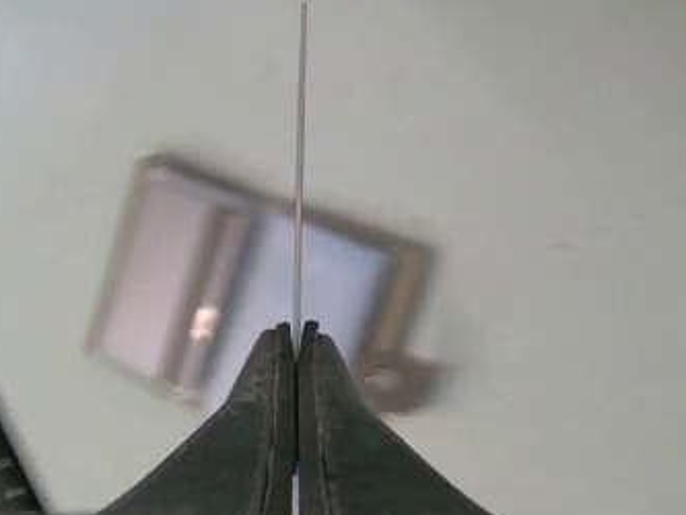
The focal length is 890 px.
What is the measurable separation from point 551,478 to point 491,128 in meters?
0.135

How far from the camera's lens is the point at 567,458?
32.8 cm

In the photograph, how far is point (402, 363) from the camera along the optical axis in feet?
1.174

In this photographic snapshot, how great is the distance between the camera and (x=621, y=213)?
32.6 cm

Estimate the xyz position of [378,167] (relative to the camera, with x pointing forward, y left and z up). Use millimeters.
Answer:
(375, -14, 38)

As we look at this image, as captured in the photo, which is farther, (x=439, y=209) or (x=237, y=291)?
(x=237, y=291)

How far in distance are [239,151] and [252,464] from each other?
0.330 meters

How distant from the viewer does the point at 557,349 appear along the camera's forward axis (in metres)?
0.333

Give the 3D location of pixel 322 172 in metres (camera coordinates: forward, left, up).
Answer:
(0.387, 0.009, 0.037)

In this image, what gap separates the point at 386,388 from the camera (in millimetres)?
356

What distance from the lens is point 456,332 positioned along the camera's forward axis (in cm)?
35.2

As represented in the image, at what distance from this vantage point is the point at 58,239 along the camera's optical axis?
0.463m

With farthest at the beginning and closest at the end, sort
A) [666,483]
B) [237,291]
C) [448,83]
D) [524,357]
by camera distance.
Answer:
1. [237,291]
2. [448,83]
3. [524,357]
4. [666,483]

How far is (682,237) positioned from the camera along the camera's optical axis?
1.036 feet

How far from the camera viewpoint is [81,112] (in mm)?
461

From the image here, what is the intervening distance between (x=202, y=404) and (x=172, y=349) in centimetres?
2.9

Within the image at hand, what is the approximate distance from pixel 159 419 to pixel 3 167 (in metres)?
0.176

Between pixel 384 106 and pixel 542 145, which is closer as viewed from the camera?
pixel 542 145

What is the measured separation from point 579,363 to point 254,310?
13.9 cm

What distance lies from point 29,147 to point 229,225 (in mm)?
153

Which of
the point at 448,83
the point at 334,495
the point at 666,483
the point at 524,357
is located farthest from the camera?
the point at 448,83

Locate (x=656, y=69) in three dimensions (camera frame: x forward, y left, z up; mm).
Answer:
(324, -113, 68)

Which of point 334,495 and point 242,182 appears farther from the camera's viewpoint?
point 242,182
